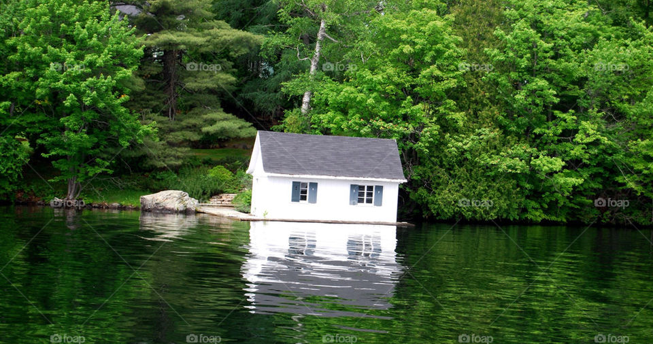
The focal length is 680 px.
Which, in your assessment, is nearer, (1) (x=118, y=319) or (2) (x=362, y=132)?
(1) (x=118, y=319)

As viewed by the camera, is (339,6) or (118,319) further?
(339,6)

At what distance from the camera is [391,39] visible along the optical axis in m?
45.0

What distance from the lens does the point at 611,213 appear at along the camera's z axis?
46594mm

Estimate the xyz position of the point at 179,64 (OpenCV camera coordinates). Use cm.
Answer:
(-1063, -777, 4934)

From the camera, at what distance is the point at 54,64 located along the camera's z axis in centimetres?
3784

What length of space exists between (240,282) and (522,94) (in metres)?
32.5

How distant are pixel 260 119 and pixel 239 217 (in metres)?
23.8

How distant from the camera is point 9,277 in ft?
50.0

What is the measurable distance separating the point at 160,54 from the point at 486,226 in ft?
88.9

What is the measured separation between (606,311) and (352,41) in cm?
3548

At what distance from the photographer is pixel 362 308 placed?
13.8 meters

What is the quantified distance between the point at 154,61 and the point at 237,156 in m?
9.22

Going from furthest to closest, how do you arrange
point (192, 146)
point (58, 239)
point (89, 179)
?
point (192, 146), point (89, 179), point (58, 239)

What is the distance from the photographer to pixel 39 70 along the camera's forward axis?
39125mm

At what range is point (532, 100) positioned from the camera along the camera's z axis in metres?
44.9

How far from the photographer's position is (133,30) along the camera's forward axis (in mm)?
41375

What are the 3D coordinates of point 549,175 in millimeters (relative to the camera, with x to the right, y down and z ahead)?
(14781, 247, 45000)

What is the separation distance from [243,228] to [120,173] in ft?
60.5

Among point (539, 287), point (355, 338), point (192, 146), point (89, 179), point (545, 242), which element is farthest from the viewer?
point (192, 146)

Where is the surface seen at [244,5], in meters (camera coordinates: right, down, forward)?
(-6.49, -13.23, 53.91)

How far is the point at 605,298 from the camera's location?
16641mm

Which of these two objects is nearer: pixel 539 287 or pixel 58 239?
pixel 539 287
